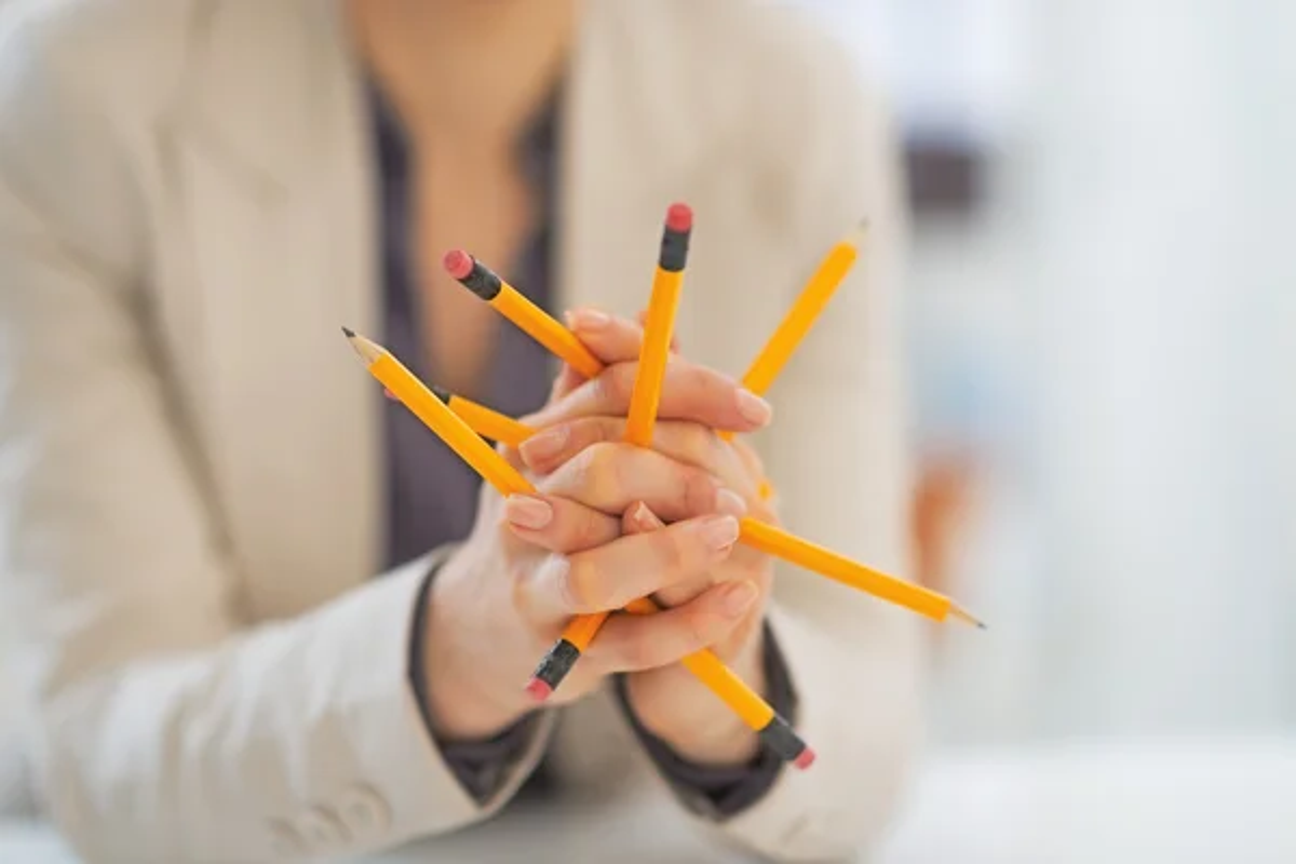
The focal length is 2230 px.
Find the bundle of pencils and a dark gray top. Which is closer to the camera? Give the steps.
Bundle of pencils: at (638, 433), depth: about 65.3 cm
Dark gray top: at (454, 484), depth: about 88.6 cm
Compare the depths: 65.3 < 88.6
Answer: bundle of pencils
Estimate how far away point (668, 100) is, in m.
0.89
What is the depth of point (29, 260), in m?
0.85
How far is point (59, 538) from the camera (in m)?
0.83
